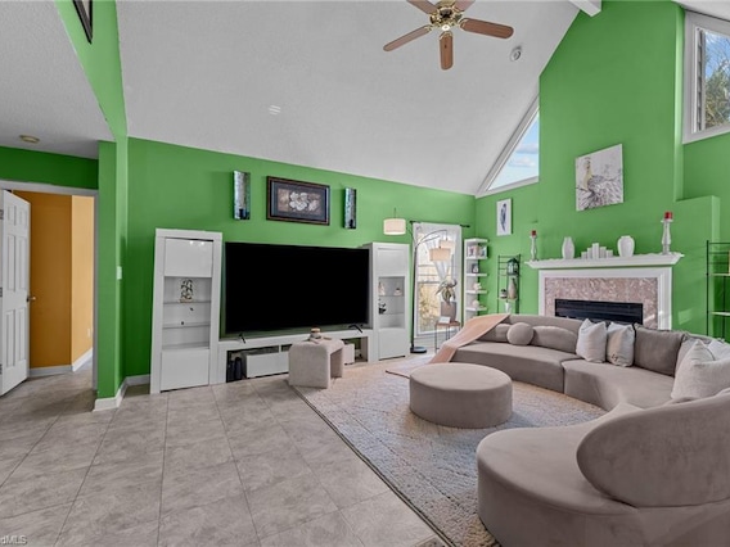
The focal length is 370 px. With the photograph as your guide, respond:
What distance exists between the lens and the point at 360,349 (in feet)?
18.4

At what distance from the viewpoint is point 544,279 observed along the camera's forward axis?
541 centimetres

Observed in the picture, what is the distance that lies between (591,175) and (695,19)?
1868 mm

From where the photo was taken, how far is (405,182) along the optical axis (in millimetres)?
6269

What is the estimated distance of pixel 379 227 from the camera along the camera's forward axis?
19.8 feet

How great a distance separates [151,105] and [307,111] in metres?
1.75

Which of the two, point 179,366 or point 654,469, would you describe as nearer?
point 654,469

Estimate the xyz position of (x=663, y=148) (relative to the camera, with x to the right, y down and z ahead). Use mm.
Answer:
(3416, -1432, 4097)

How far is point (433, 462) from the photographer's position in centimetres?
243

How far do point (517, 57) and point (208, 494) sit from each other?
19.4 feet

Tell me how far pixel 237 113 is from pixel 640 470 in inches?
194

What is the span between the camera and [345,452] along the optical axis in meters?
2.64

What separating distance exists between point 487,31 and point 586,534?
3540 millimetres

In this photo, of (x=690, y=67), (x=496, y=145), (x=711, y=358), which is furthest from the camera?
(x=496, y=145)

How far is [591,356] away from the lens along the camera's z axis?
144 inches

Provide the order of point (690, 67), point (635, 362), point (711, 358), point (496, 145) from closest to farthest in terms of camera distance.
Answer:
point (711, 358) → point (635, 362) → point (690, 67) → point (496, 145)

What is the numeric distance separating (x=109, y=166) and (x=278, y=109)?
2.00 metres

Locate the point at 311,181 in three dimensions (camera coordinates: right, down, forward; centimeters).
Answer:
(-76, -134, 548)

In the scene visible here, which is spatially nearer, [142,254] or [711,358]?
[711,358]

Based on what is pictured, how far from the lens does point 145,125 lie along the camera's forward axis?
4400mm

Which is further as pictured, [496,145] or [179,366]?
[496,145]

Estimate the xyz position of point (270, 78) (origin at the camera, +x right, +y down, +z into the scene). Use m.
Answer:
(-1.08, -2.26, 4.40)

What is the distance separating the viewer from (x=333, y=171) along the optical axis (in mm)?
5639
